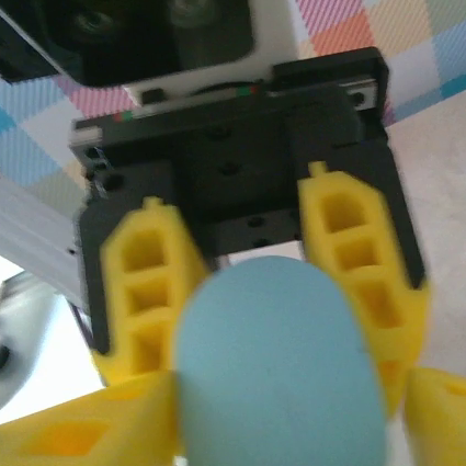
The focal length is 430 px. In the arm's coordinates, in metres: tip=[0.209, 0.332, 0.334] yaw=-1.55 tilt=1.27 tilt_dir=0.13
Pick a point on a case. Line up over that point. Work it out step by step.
Case: pixel (280, 382)
Going straight down, the gripper lands at: (292, 392)
Gap right in the image ≈ 0.001 m
Gap up in the image ≈ -0.003 m
Image right, in the arm's axes = (cos(yaw), sin(yaw)) = (cos(-1.55), sin(-1.55)) = (0.021, -1.000)
Image up, in the arm's axes = (-sin(yaw), cos(yaw)) = (1.000, 0.021)
Move = gap right × image right + gap up × image up = 0.001 × (0.021, -1.000) + (-0.003) × (1.000, 0.021) = (-0.003, -0.001) m
Target = tip + move = (0.209, 0.332) + (-0.003, -0.001) = (0.206, 0.331) m
Distance to move = √((-0.003)² + (-0.001)²) = 0.003 m
Lined up before moving (within 0.02 m)? 0.003 < 0.02, so yes
